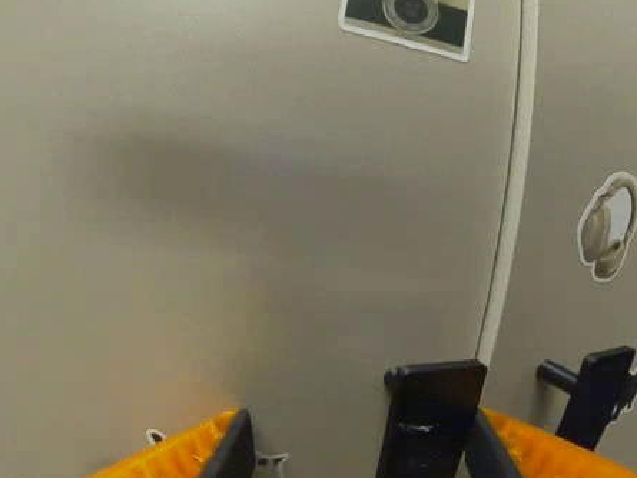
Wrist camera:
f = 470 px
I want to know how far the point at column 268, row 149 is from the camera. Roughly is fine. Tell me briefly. Approximately 5 inches.
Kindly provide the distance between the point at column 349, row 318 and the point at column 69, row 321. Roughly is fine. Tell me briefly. 3 inches
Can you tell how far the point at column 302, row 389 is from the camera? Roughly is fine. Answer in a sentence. The point at column 302, row 389 sits about 6 inches away.
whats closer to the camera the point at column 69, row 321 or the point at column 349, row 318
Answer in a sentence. The point at column 69, row 321 is closer.
